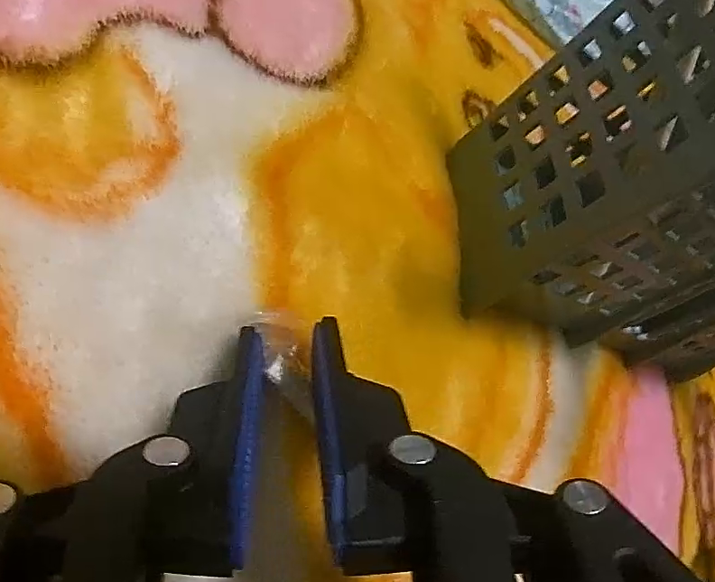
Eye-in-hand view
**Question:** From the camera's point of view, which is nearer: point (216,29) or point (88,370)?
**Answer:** point (88,370)

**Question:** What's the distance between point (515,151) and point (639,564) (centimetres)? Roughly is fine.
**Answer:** 14

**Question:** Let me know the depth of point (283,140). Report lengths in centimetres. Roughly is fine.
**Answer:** 15

